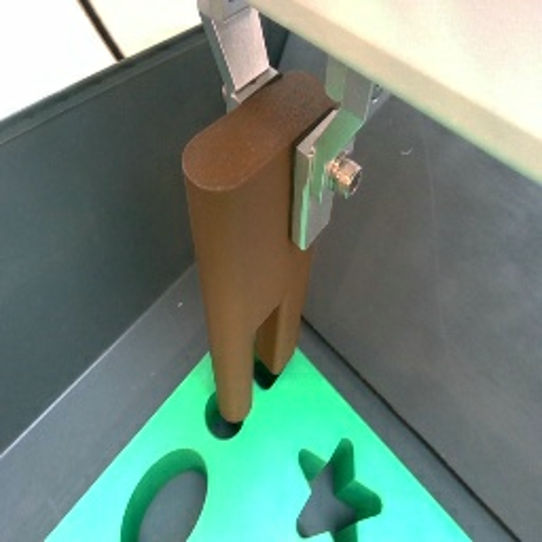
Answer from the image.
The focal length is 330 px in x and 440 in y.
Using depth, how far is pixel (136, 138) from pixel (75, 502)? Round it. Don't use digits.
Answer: Twenty centimetres
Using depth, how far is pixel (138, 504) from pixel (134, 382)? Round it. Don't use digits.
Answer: Eight centimetres
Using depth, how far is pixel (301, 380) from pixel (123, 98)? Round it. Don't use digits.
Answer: Nineteen centimetres
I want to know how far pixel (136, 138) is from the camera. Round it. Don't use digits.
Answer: Twenty-four centimetres
